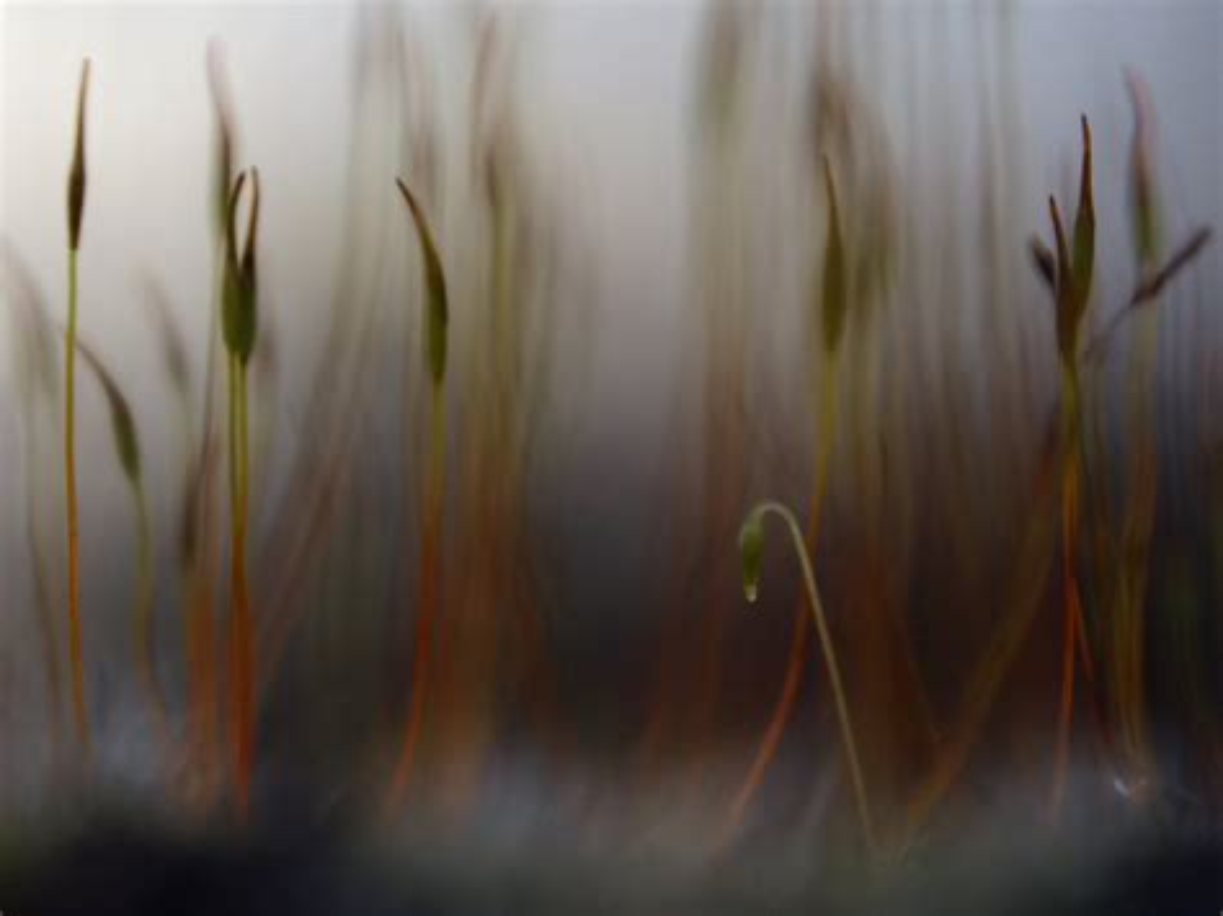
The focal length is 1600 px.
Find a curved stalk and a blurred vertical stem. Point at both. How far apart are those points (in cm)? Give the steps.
Curved stalk: pixel (801, 615), depth ≈ 3.0 cm
Blurred vertical stem: pixel (70, 416), depth ≈ 3.1 cm
Difference across the image ≈ 1.5 cm
Depth difference = 3.1 - 3.0 = 0.1 cm
Distance = √(difference across the image² + depth difference²) = √(1.5² + 0.1²) = 1.5 cm
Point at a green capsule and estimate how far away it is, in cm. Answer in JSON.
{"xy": [432, 287], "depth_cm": 3.1}
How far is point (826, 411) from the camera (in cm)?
3.1
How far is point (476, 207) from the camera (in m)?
0.03
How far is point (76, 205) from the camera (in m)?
0.03
